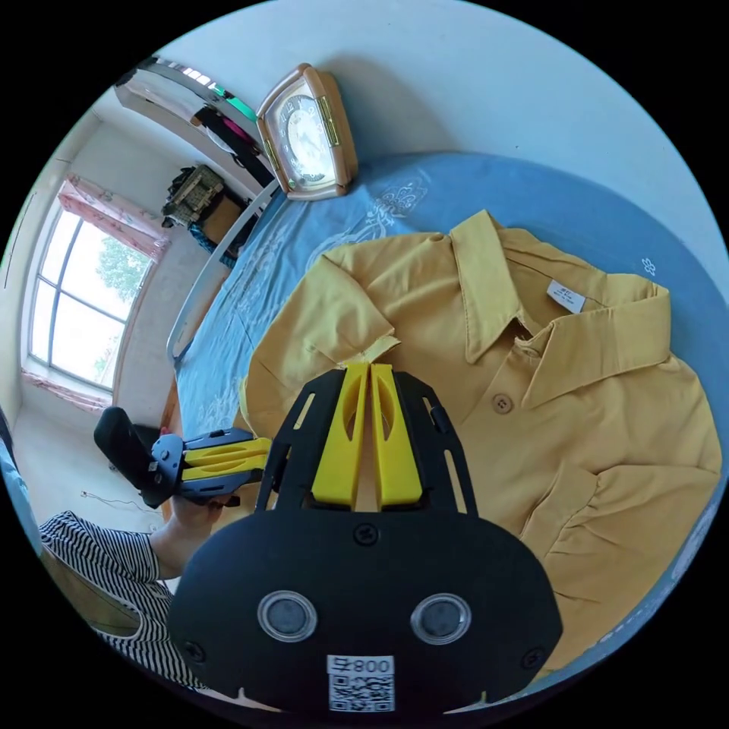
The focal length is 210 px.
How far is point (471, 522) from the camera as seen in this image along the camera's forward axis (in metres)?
0.046

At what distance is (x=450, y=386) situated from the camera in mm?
194

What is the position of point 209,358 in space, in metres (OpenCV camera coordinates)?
(-0.492, -0.044, 0.558)

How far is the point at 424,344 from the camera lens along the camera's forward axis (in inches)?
8.62

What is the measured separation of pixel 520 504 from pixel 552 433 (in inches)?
2.56

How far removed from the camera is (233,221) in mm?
1476

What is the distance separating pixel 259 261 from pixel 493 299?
646 millimetres

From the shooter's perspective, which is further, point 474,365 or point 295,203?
point 295,203

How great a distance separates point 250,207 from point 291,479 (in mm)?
940

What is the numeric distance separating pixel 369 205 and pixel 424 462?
461 mm

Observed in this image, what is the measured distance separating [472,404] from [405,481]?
144mm

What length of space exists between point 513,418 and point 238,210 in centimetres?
240.1

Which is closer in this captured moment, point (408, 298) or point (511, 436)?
point (511, 436)

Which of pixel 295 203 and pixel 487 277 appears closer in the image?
pixel 487 277

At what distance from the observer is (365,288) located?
0.901ft

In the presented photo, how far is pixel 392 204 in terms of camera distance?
0.314m

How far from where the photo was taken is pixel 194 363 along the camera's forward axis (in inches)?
24.98

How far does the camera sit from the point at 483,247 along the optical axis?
17.6 cm

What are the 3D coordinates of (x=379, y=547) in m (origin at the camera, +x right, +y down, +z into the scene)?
(0.003, 0.043, 0.042)

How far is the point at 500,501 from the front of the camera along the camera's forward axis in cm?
14.2

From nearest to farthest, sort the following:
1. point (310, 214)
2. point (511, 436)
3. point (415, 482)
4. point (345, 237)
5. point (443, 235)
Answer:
1. point (415, 482)
2. point (511, 436)
3. point (443, 235)
4. point (345, 237)
5. point (310, 214)

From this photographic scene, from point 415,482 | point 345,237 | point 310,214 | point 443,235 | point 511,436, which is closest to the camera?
point 415,482

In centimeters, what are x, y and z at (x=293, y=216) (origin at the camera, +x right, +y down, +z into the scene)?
(-22.8, -47.8, 53.4)
